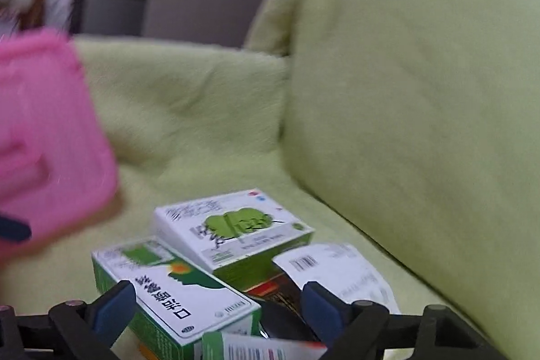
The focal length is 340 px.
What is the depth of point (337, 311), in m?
0.098
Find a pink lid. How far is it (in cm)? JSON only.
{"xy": [6, 115], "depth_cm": 22.9}
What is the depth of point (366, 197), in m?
0.364
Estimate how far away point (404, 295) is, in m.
0.290
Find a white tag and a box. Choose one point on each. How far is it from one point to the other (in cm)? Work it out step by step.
White tag: at (338, 266), depth ≈ 22.7 cm
Box: at (182, 303), depth ≈ 16.9 cm
Offset in the image plane ≈ 10.4 cm
Depth offset = 22.7 - 16.9 = 5.8 cm
Total distance = √(offset in the image plane² + depth offset²) = √(10.4² + 5.8²) = 11.9 cm
